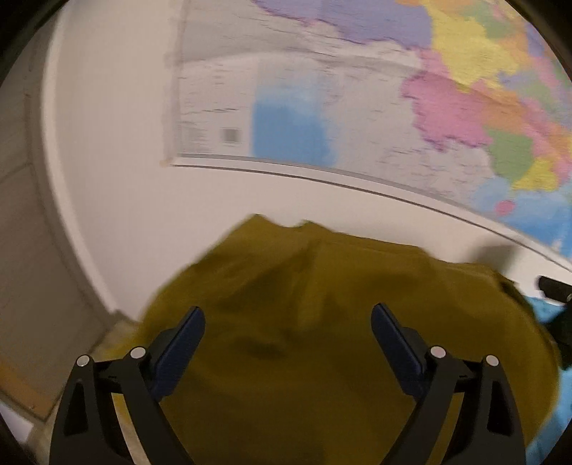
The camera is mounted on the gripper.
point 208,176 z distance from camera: 12 in.
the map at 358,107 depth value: 8 in.
